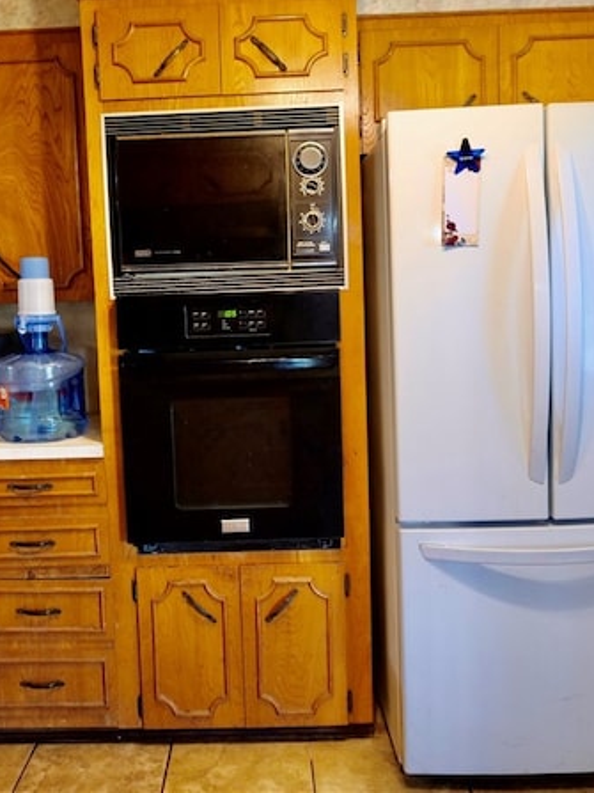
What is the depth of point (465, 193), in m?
1.81
